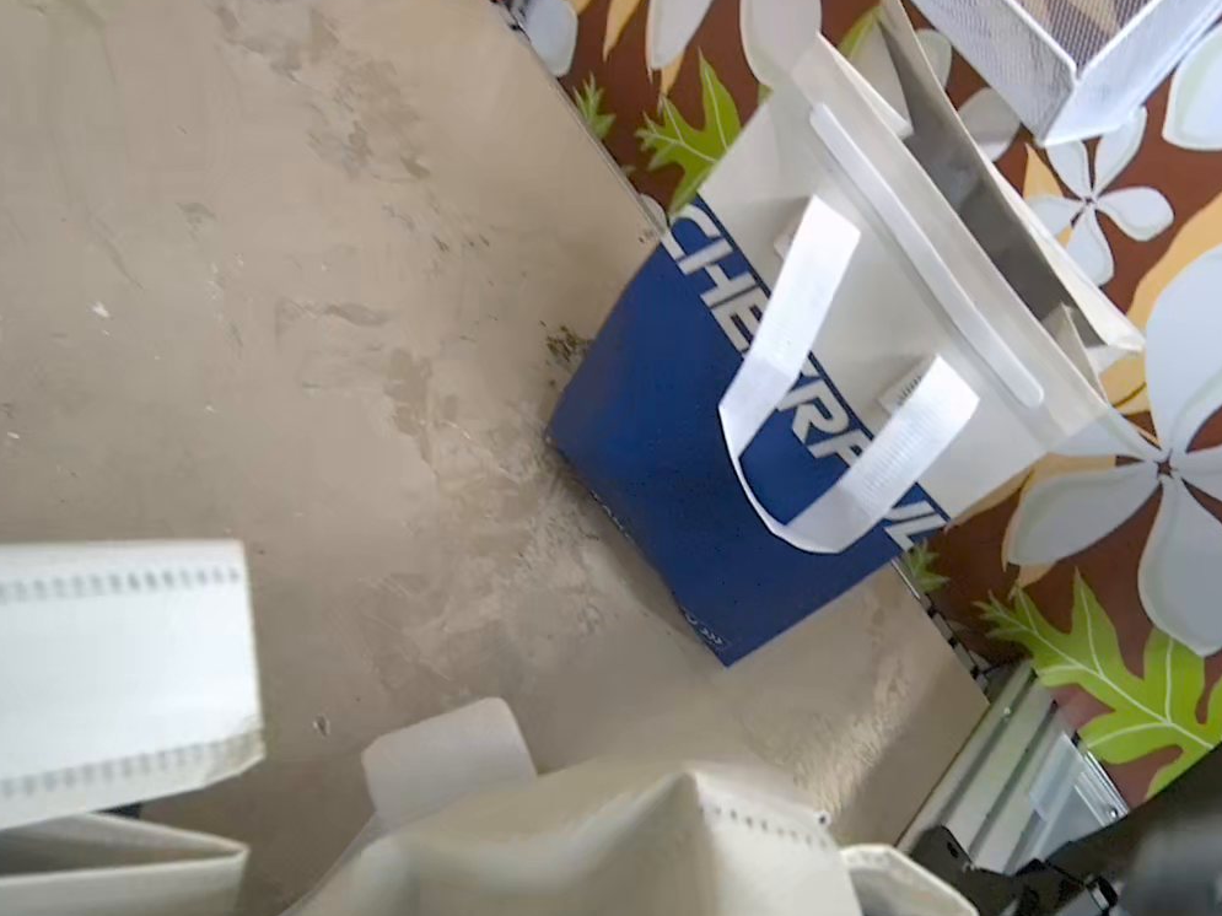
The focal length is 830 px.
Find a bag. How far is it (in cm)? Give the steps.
Position in the image: (792, 419)
Edge pixels: (594, 493), (1011, 193)
Size in the image = sqrt((1011 - 594)^2 + (493 - 193)^2) = 514 px
Actual size: about 26.0 cm
Distance = focal length * actual size / size in the image = 830 * 26.0 / 514 = 42.0 cm
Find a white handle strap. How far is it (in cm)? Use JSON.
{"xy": [940, 404], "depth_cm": 35.2}
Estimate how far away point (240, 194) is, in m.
0.48
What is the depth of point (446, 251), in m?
0.55
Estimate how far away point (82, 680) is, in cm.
11.1
